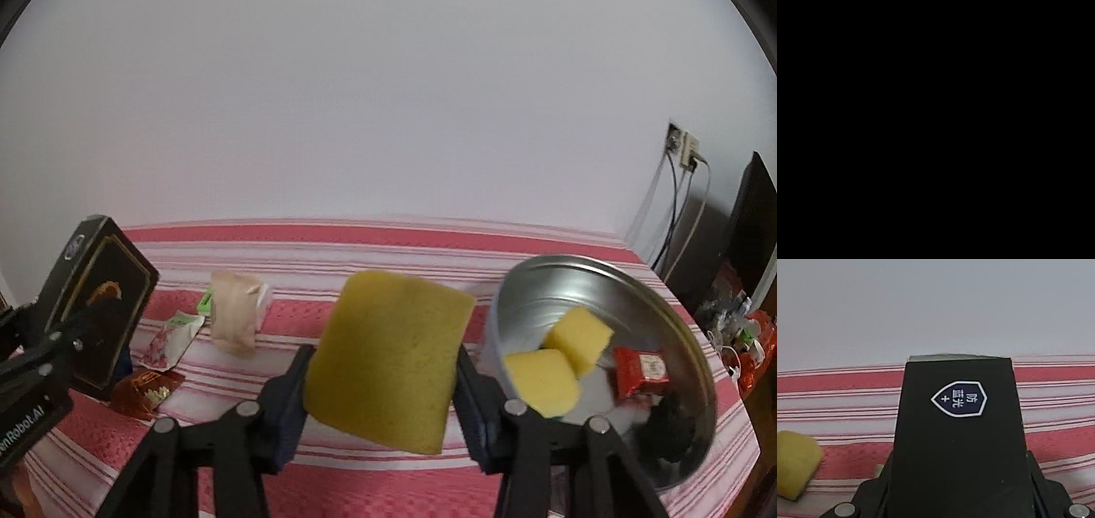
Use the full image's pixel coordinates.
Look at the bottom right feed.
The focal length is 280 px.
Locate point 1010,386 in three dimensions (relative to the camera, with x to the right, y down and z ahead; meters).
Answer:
(0.028, -0.001, 0.100)

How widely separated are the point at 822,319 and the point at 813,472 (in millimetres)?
263

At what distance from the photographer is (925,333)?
0.456 meters

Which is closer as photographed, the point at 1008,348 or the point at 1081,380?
the point at 1081,380

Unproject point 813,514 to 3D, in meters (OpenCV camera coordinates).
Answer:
(-0.115, 0.115, 0.218)

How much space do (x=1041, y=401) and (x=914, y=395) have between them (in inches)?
12.67

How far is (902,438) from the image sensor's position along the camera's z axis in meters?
0.092

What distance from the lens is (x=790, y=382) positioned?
1.360 ft

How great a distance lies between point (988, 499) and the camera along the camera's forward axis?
7.7 centimetres

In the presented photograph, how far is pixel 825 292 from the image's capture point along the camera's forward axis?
1.277 ft

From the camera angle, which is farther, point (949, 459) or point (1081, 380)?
point (1081, 380)

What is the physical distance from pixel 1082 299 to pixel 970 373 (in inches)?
18.92

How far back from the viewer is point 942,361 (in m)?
0.113

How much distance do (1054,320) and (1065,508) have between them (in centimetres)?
48.1

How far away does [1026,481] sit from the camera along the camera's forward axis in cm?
7.9

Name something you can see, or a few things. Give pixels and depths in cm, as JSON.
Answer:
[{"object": "black box", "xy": [959, 480], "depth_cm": 8.1}]

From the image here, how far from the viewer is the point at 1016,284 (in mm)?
434

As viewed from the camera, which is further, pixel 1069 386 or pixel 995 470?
pixel 1069 386
